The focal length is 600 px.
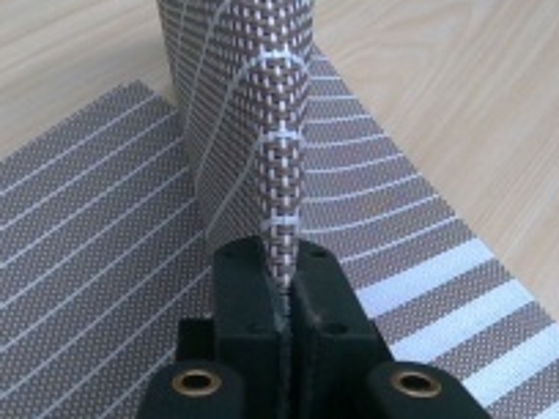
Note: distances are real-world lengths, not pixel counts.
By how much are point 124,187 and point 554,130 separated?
223 mm

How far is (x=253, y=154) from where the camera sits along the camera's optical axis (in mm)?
107

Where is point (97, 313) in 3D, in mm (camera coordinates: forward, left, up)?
(201, 64, -36)

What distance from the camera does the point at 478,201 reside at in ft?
0.916

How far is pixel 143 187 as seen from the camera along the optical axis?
238 millimetres

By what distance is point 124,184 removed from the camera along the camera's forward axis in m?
0.236

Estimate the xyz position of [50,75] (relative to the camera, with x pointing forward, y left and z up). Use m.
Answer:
(0.266, 0.105, 0.061)

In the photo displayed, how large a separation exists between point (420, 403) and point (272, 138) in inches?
1.99

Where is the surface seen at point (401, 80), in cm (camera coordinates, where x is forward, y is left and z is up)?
(31.9, -6.2, 6.6)

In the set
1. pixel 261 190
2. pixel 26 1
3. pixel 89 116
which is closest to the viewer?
pixel 261 190

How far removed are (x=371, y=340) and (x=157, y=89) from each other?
220mm

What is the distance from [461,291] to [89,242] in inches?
5.84

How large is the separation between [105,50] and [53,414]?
0.582 ft

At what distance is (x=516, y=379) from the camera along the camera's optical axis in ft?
0.744

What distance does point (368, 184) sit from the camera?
26.9 cm

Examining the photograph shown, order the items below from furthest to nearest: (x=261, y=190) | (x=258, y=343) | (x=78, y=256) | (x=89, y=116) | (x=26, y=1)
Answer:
1. (x=26, y=1)
2. (x=89, y=116)
3. (x=78, y=256)
4. (x=261, y=190)
5. (x=258, y=343)

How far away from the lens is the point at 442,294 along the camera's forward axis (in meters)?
0.243

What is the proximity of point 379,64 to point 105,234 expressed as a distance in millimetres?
178

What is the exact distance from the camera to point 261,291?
0.093 metres

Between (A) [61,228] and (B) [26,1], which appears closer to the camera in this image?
(A) [61,228]

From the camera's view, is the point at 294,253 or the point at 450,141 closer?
the point at 294,253

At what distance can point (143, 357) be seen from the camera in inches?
7.70

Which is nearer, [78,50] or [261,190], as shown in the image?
[261,190]
